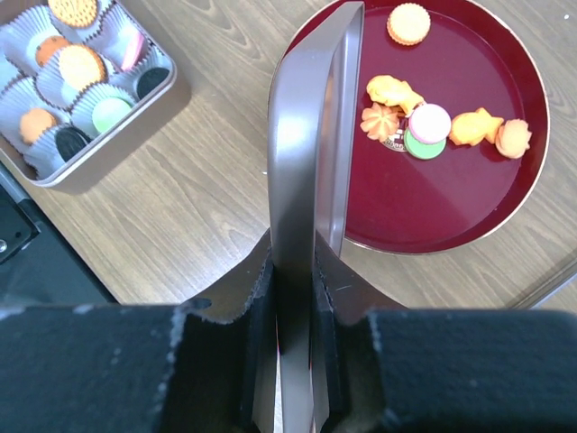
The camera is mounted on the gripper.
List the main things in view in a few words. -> Cookies, round red tray, metal tin, paper liners, gripper
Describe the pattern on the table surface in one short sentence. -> The table has a greyish-brown wood grain pattern.
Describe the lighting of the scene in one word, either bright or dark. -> Bright
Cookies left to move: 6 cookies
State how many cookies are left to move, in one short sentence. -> There are 6 cookies left to move.
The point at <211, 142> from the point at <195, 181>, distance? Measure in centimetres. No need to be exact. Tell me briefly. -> Close to 5 centimetres.
